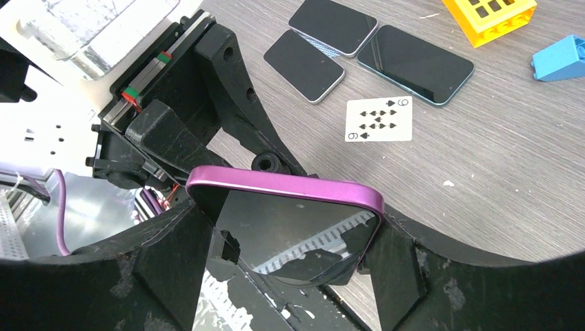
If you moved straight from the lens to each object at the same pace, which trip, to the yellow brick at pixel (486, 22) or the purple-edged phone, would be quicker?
the purple-edged phone
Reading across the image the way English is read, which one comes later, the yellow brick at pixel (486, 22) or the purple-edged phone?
the yellow brick
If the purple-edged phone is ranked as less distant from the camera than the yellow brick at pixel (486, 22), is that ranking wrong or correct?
correct
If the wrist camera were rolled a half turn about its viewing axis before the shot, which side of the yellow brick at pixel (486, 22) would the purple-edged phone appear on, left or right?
right
